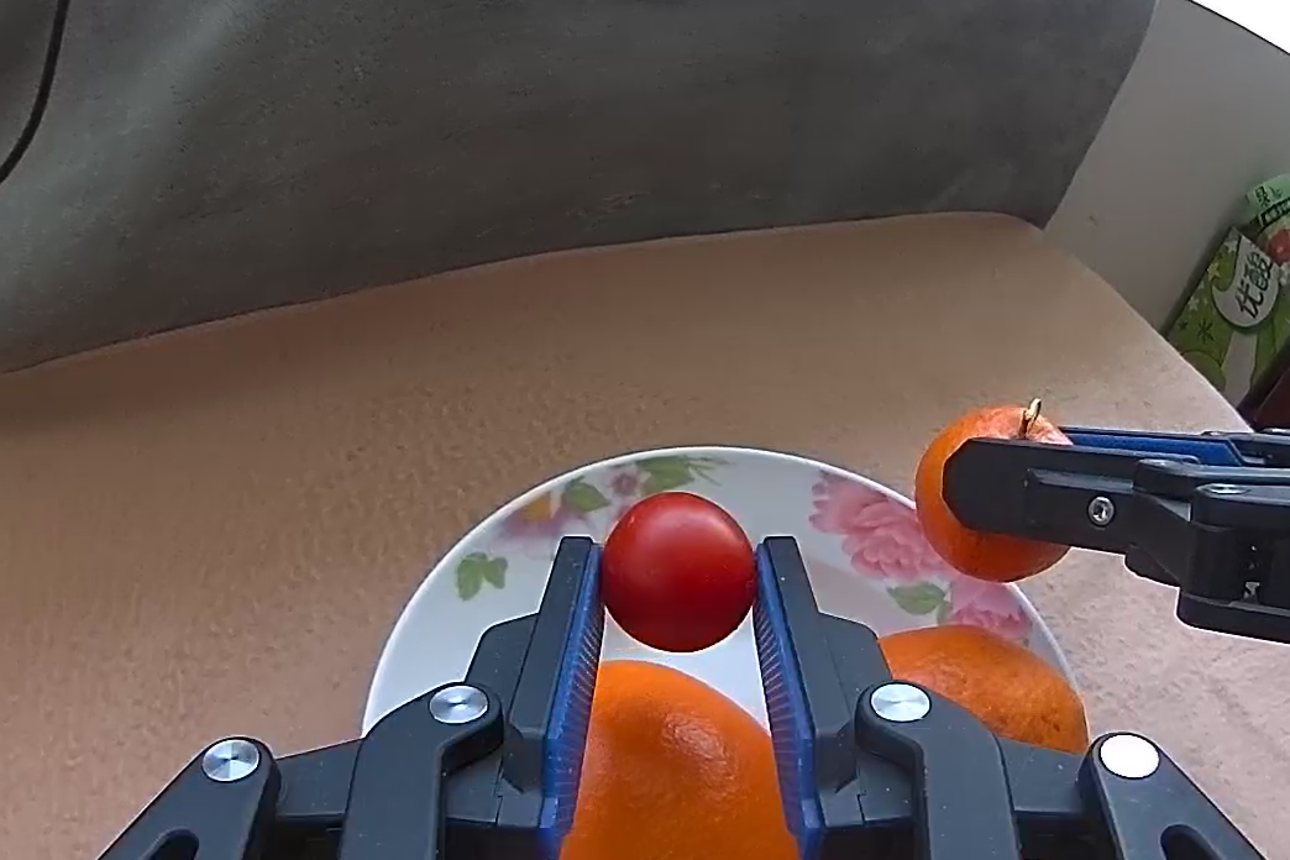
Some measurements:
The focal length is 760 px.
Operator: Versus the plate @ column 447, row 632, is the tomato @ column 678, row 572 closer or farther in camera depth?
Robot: closer
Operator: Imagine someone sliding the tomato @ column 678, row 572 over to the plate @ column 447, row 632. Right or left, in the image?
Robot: left
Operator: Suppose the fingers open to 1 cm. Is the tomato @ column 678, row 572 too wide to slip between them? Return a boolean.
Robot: true
